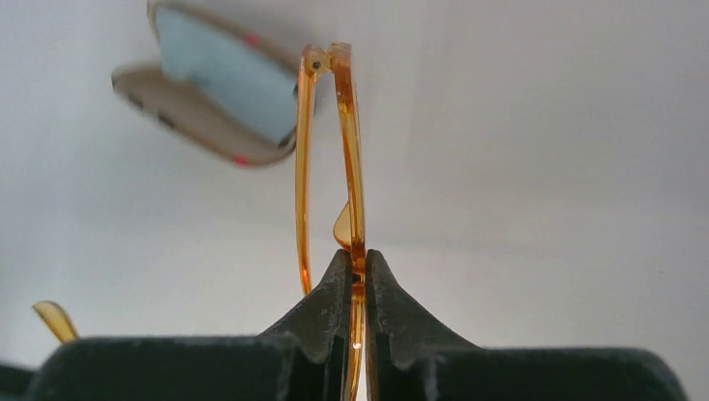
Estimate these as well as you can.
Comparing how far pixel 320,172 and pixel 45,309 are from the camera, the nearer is pixel 320,172.
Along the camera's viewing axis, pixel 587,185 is two hundred sixty-six millimetres out.
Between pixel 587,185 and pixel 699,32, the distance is one hundred sixteen millimetres.
